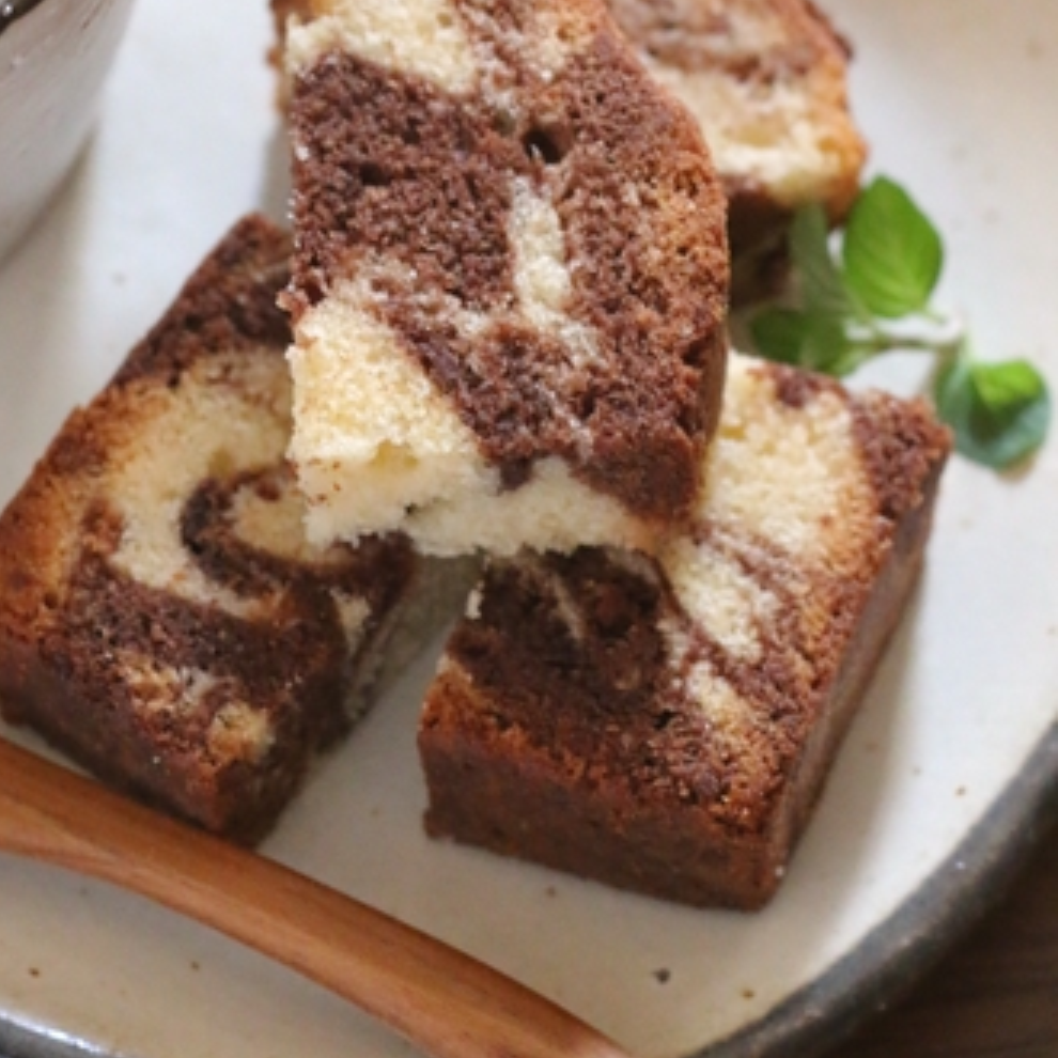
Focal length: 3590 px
Prompt: Give your best guess for how wide the small green leaf near x=889, y=251 is. I need it in inches.
Response: 0.4 inches

Prompt: How far off is the marble pound cake slice near x=495, y=254 from whoever took this picture in inches?
Response: 12.9 inches

Prompt: In the actual world, the green herb sprig near x=899, y=315 is how far from the marble pound cake slice near x=495, y=254 in inches?
Response: 1.9 inches

Prompt: How much length does the green herb sprig near x=899, y=315 have in inches?
Response: 1.3 inches

